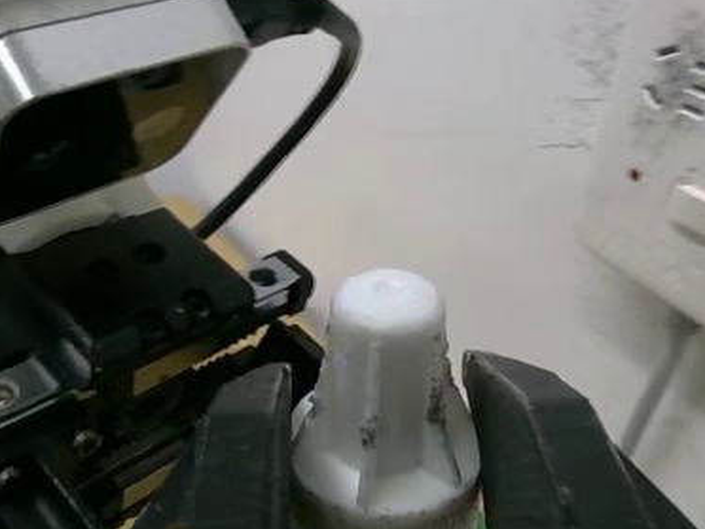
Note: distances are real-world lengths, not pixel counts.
Q: What distance separates the point at x=307, y=401 from the point at x=505, y=258? Tell me briefly.
A: Roughly 24.6 cm in a straight line.
Q: Depth comparison between the point at x=143, y=457 and the point at x=508, y=150: which is farther? Tell me briefly.
A: The point at x=508, y=150, it's more distant.
Q: Given the point at x=307, y=401 and the point at x=505, y=258, return the one farther from the camera. Tell me briefly.
A: The point at x=505, y=258 is the farther one.
Q: Estimate the camera's range to the point at x=404, y=143. Tell me briefly.
A: Maybe 36.6 cm.
Q: The point at x=673, y=281 and the point at x=635, y=450: which of them is farther from the lens? Tell me briefly.
A: The point at x=635, y=450 sits farther back.
